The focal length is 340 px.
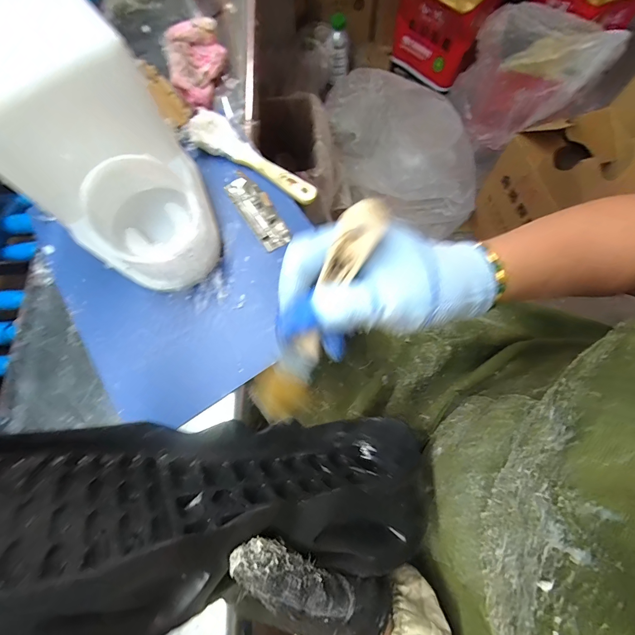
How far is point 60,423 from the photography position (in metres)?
0.32

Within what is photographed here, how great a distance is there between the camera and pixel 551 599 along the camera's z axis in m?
0.15

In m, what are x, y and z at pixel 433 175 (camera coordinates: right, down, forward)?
(0.319, -0.390, 0.952)

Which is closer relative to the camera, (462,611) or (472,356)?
(462,611)

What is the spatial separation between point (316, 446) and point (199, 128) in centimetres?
36.1

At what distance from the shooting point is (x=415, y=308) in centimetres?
19.2

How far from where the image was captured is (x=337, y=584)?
18.5cm

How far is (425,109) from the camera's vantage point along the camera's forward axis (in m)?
1.02

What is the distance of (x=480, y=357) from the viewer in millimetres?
414

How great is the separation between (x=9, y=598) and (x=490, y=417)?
30.2 centimetres

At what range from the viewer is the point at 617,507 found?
139 millimetres

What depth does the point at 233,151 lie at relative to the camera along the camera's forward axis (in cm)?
39.1

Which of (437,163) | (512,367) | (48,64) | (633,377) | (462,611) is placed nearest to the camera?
(633,377)

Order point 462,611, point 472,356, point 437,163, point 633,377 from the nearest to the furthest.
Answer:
point 633,377 < point 462,611 < point 472,356 < point 437,163

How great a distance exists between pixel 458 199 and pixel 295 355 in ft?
3.12

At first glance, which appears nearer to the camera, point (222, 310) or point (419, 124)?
point (222, 310)

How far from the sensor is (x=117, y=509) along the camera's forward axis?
178 millimetres

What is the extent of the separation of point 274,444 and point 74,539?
0.414ft

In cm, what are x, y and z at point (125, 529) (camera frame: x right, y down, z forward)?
(-9.4, 10.4, 16.9)

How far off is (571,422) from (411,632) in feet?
0.54

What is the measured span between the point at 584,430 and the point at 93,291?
416mm

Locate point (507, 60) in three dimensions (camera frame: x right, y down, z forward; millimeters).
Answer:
(543, -733, 984)

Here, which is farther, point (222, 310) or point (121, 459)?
point (222, 310)
